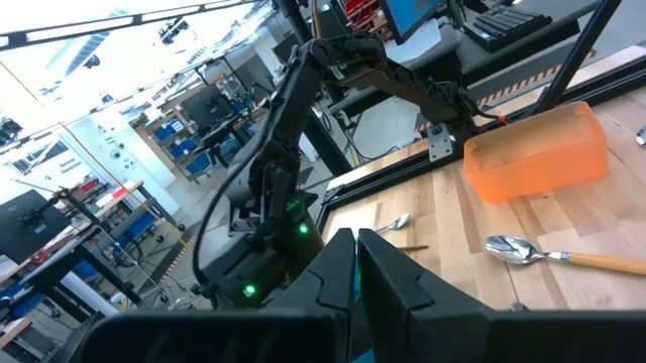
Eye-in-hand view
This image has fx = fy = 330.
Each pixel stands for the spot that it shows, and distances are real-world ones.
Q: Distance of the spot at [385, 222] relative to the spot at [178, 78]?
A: Roughly 218.4 inches
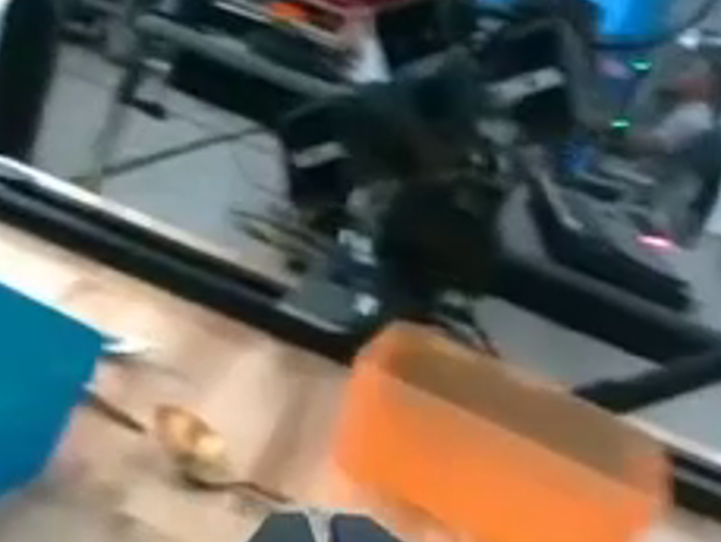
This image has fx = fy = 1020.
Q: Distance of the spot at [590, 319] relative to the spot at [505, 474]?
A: Roughly 22.7 inches
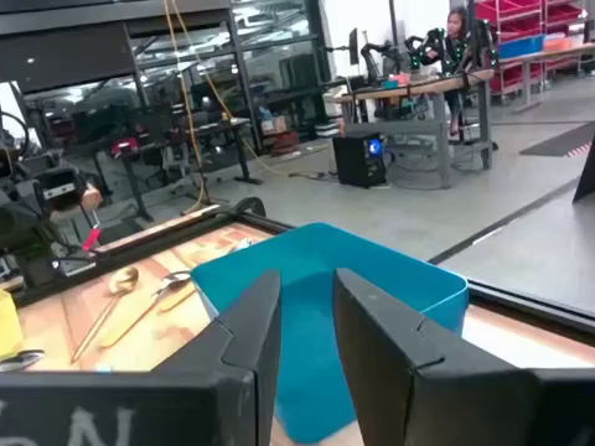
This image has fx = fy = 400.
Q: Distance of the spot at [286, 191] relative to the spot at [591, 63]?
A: Roughly 197.6 inches
